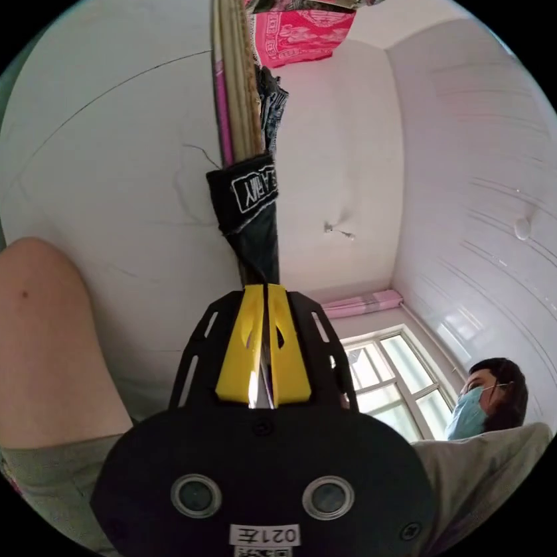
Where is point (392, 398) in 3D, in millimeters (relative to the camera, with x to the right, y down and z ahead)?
(1381, 1425, 1714)

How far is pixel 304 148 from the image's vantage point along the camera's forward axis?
6.231 ft

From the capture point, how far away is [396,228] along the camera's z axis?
250.0cm

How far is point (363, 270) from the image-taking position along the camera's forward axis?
110.35 inches

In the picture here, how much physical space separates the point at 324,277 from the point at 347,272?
0.39 meters

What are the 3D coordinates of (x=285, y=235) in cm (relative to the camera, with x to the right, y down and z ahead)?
(9.8, -57.0, 241.9)

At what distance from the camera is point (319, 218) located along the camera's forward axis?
235.3 centimetres

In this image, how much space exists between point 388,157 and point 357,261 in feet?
5.24

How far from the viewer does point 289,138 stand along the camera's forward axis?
1.82 meters

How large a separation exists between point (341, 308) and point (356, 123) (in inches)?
100.93

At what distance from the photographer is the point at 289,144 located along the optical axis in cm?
186.0

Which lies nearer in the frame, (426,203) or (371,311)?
(426,203)

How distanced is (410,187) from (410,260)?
107.0cm

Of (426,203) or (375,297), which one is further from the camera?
(375,297)

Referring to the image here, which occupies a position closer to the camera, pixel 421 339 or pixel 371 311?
pixel 421 339

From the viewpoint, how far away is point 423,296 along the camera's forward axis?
2255 millimetres

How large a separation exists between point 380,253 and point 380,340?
4.357 feet

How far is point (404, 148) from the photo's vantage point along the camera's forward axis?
1.86 metres

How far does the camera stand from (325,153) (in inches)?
76.30

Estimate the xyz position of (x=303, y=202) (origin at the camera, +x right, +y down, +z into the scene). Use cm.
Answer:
(31.5, -96.2, 222.9)

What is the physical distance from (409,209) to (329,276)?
5.192 feet
